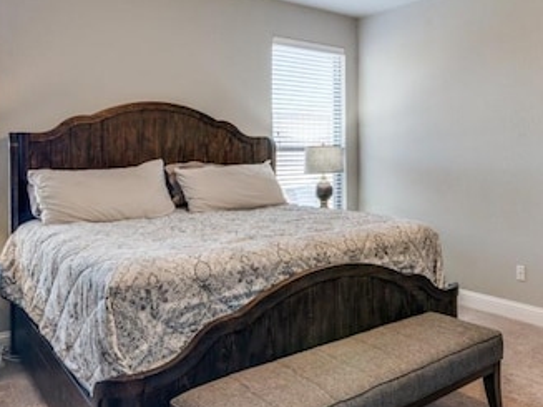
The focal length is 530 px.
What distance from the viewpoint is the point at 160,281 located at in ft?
6.64

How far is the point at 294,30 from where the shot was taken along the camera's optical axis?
189 inches

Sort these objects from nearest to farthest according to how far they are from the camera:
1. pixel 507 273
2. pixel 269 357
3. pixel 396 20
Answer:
pixel 269 357 → pixel 507 273 → pixel 396 20

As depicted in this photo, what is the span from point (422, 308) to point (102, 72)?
2.78 m

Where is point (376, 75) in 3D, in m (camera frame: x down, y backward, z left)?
(-1.25, -5.00, -1.02)

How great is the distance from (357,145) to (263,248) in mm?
3244

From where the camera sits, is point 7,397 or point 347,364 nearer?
point 347,364

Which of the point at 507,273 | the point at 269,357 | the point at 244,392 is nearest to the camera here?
the point at 244,392

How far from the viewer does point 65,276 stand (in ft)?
7.88

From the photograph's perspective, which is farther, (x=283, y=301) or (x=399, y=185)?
(x=399, y=185)

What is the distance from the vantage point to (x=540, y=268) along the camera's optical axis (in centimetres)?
365

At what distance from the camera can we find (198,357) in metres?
2.07

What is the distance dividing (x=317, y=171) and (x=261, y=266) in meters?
2.55

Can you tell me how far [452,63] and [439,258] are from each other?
2.12 metres

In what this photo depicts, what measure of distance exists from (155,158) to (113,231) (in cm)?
130

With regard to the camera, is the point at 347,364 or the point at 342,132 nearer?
the point at 347,364

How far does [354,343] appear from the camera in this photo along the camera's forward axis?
2.26 meters

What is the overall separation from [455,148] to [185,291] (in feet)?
9.70

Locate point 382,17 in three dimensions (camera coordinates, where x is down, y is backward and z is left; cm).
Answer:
(-179, -489, -107)

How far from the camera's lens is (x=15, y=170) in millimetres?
3691

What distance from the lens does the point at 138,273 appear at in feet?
6.58

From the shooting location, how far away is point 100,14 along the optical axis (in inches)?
155

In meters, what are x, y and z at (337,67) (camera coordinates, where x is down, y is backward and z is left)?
(-1.36, -5.16, -0.67)
